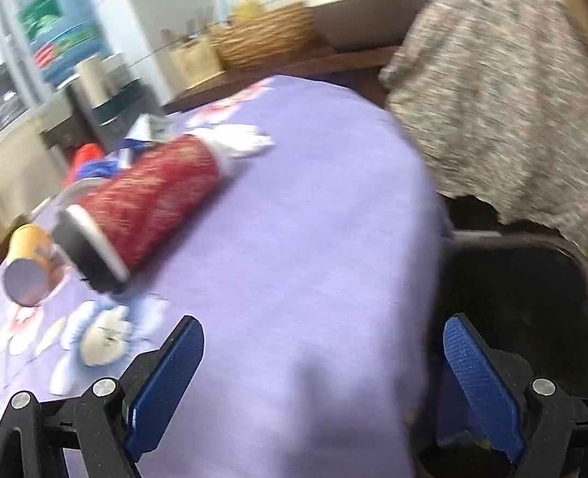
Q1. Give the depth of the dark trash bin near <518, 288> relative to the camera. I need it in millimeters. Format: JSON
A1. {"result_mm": 382}

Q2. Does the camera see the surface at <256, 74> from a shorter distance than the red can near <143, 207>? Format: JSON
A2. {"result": false}

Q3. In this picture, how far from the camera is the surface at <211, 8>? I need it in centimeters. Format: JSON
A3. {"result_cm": 108.8}

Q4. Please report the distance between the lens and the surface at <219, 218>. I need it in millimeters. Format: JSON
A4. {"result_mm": 297}

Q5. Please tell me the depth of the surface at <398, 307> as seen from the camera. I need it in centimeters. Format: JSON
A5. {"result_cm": 17.4}

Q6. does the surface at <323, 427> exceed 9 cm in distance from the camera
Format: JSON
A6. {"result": true}

